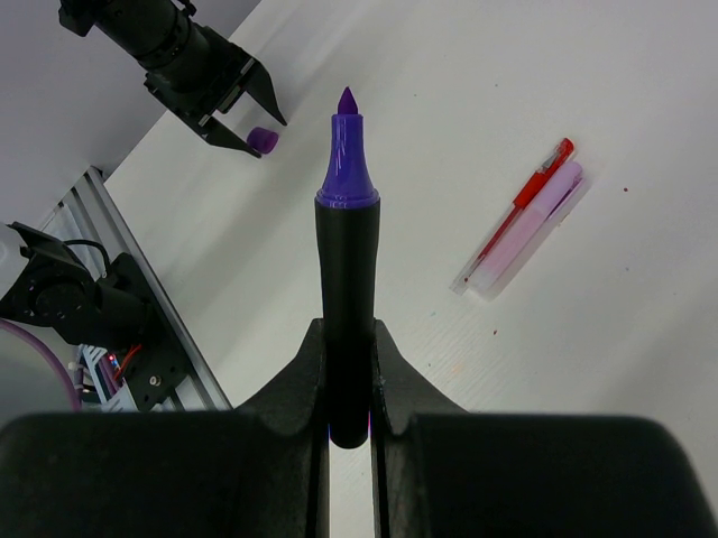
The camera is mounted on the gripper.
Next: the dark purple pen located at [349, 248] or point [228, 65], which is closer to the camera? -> the dark purple pen located at [349, 248]
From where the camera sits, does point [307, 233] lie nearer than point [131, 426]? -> no
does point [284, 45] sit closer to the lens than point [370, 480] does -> no
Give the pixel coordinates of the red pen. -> [522, 207]
